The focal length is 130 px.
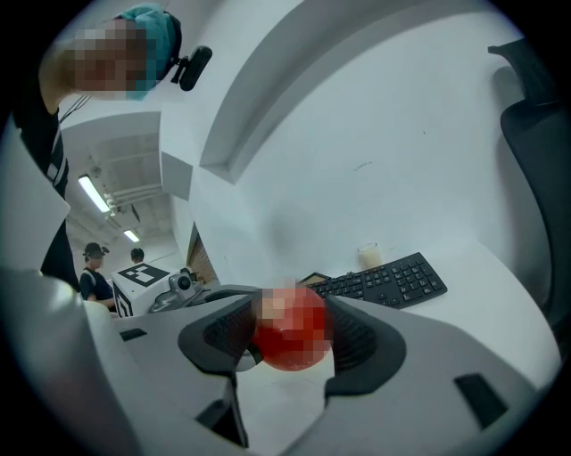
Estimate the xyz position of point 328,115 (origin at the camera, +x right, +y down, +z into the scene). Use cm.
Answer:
(11.7, -33.0, 31.6)

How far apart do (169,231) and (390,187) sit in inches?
228.08

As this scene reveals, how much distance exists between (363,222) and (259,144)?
20.00 inches

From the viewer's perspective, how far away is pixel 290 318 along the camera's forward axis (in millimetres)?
94

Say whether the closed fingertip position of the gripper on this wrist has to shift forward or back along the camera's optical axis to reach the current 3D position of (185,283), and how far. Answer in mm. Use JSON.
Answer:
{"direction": "forward", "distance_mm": 31}

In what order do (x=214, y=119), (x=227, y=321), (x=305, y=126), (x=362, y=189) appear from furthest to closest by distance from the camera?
(x=214, y=119), (x=305, y=126), (x=362, y=189), (x=227, y=321)

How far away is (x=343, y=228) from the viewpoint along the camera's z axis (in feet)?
1.30

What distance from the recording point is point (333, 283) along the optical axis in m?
0.34

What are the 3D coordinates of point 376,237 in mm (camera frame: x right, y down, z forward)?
(245, 24, 339)

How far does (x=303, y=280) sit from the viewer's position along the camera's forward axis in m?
0.50

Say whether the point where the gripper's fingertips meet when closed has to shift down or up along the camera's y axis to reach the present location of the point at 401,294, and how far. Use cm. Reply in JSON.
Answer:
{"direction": "down", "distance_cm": 6.9}

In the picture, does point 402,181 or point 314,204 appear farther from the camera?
point 314,204

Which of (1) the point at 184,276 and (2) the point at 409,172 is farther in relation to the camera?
(2) the point at 409,172

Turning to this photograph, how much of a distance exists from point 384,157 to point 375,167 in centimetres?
3.5

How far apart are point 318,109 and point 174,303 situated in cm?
54.1

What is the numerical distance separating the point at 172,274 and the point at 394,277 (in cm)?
38.5

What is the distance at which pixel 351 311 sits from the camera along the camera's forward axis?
0.217 feet

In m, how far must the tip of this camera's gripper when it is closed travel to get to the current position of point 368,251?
0.31

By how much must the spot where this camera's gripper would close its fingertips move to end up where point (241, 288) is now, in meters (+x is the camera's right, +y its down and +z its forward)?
(-0.056, 0.027, 0.060)

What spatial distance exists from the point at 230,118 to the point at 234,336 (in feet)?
2.23

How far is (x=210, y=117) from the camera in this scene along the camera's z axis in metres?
0.43

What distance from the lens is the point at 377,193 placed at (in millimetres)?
308

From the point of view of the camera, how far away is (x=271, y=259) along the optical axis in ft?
2.26

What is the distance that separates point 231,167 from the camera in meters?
0.70

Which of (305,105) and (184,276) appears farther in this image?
(305,105)

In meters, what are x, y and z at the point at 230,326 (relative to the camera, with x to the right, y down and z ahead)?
(-0.034, 0.057, 0.065)

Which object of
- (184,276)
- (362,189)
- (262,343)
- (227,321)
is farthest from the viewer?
(362,189)
